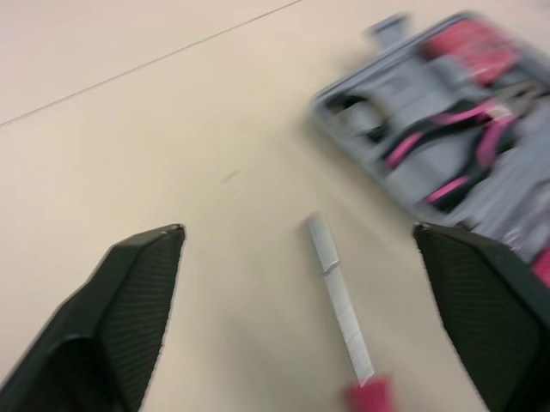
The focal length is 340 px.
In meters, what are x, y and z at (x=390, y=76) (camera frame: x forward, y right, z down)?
(0.250, 0.087, -0.099)

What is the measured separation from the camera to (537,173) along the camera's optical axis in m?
0.221

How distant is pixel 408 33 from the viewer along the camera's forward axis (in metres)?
0.308

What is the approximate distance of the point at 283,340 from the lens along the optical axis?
16.8 centimetres

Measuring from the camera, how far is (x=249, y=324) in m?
0.169

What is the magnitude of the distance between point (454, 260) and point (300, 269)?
0.368 ft

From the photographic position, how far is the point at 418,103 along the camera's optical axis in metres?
0.246

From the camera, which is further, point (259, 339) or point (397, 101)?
point (397, 101)

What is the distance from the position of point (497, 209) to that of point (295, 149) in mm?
129

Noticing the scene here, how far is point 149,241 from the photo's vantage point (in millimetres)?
79

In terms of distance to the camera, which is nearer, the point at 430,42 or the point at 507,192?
the point at 507,192

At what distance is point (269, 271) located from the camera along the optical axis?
18.5cm

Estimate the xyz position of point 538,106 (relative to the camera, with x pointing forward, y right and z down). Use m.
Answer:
(0.257, 0.204, -0.080)

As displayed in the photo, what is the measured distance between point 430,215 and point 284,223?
0.088 meters

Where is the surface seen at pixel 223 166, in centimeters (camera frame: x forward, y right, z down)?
(21.6, -3.2, -2.7)

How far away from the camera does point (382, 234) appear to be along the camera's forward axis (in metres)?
0.202

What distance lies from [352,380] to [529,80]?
0.269 metres

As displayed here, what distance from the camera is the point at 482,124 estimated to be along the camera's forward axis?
0.237 metres

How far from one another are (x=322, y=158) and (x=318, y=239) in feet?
0.194

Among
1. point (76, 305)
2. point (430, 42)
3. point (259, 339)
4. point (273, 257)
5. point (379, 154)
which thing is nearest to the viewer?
point (76, 305)

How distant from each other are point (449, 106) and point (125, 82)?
0.238 metres

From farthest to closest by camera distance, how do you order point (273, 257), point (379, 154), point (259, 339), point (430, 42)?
point (430, 42) → point (379, 154) → point (273, 257) → point (259, 339)
